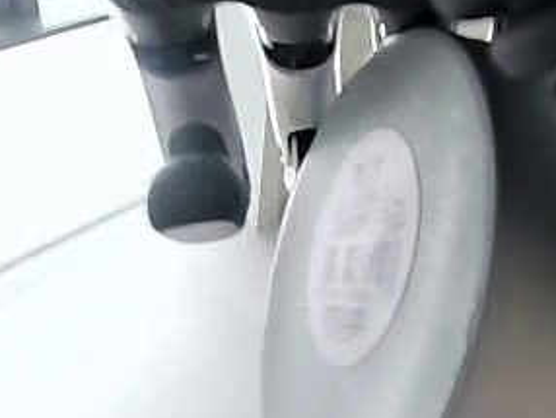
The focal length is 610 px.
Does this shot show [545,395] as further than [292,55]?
No

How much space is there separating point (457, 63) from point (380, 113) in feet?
0.076

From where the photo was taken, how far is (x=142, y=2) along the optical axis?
4.29 inches

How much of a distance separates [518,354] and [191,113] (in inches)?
3.88

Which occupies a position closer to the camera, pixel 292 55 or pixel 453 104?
pixel 453 104

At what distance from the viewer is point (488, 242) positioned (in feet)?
0.233

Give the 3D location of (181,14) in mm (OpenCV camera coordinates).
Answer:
(-16, -34, 126)

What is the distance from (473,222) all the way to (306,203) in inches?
2.68

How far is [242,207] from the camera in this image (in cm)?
14.8

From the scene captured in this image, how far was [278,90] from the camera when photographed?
0.175 metres

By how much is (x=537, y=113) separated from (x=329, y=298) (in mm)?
47

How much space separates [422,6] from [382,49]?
22 mm

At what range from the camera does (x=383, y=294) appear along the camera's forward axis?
9.0 cm

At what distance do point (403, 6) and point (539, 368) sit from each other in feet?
0.208

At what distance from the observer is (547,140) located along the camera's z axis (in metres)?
0.079

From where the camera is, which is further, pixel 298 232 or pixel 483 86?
pixel 298 232

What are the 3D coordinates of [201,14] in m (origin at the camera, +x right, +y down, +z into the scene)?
(-0.013, -0.036, 0.132)

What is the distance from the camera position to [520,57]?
0.206 feet

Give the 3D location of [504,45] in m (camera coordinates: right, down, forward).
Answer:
(0.023, -0.017, 0.064)

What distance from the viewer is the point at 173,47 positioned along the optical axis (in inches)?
5.41

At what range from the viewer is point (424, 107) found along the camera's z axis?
99 millimetres
